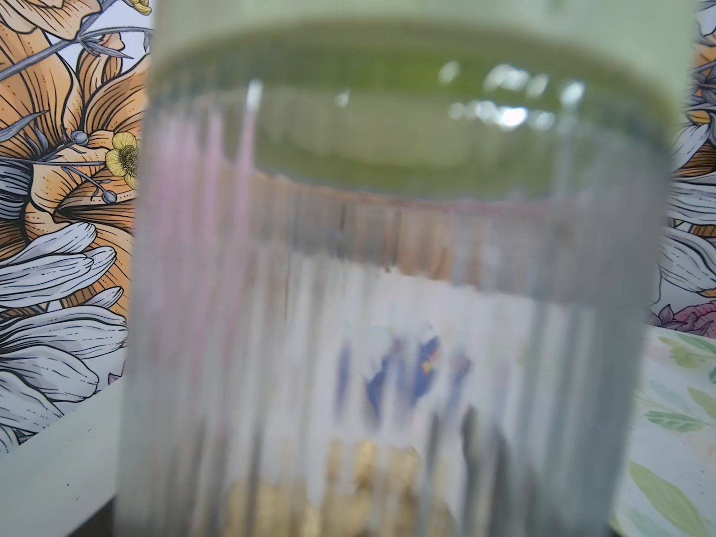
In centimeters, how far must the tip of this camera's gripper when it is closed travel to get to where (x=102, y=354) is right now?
43.5

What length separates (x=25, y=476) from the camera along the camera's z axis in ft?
0.942

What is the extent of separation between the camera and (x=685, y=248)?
1.459 feet

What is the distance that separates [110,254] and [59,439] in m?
0.197

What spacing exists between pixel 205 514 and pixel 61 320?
302 millimetres

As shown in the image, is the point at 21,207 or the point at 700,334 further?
the point at 700,334

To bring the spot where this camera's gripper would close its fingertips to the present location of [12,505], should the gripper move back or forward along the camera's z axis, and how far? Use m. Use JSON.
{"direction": "forward", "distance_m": 0.170}

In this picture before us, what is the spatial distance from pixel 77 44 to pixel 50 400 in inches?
14.76

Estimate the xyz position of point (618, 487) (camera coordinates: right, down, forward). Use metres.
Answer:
(0.224, 0.177, 0.275)

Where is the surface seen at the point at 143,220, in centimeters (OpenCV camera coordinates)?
(-27.3, -5.7, 37.0)

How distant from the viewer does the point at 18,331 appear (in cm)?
30.4

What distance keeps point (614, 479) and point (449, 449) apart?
0.219 metres

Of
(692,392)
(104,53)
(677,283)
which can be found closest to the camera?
(104,53)

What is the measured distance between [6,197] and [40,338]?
0.145m

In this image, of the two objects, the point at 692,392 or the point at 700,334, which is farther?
the point at 700,334

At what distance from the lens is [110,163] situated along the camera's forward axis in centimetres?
34.9

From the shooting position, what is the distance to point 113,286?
37.6 cm

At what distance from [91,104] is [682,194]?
0.754 metres

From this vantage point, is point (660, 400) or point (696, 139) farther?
point (696, 139)

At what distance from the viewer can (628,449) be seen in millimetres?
297

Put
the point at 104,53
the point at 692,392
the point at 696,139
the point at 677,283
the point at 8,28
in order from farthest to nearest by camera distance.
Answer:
the point at 677,283 → the point at 696,139 → the point at 692,392 → the point at 104,53 → the point at 8,28

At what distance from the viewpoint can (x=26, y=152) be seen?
0.286 meters

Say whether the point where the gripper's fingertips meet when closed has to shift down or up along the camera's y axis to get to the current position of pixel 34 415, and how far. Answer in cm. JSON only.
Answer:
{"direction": "down", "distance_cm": 10.7}

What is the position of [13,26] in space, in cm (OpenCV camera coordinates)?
(-32.5, -21.4, 26.3)

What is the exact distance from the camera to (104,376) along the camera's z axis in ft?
1.262

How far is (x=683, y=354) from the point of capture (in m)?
0.399

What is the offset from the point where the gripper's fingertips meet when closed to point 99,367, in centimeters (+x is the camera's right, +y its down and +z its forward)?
(-33.0, 7.1, 28.2)
